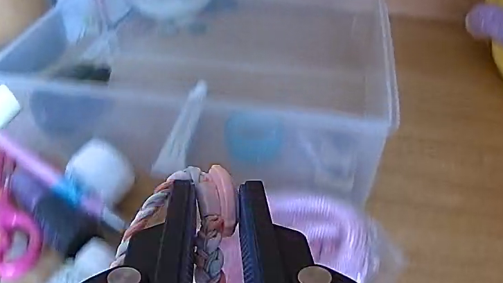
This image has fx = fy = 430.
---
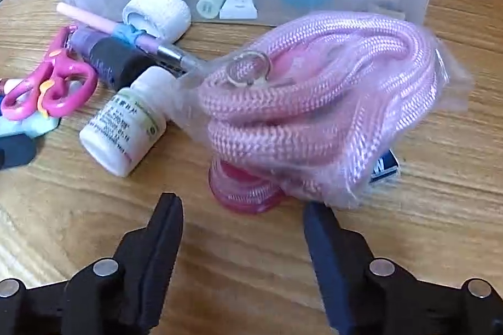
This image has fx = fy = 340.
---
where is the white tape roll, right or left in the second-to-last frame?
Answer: left
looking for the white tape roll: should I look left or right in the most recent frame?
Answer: left
